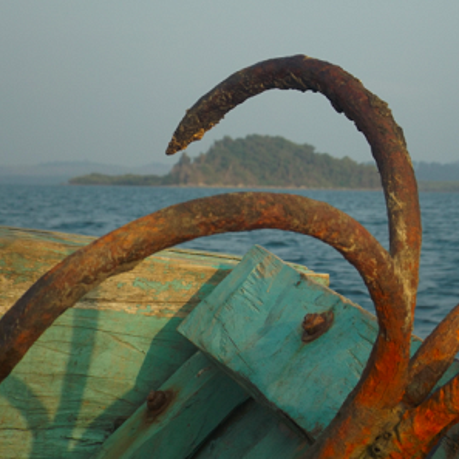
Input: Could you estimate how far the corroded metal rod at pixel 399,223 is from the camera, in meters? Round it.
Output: 0.76 m.
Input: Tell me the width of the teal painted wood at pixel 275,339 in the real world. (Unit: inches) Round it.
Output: 5 in.
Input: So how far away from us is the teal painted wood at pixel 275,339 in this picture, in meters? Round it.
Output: 0.93 m.
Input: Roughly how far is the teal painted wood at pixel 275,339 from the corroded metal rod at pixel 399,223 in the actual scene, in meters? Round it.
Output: 0.24 m.
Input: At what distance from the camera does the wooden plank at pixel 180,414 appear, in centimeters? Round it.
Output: 94 cm.
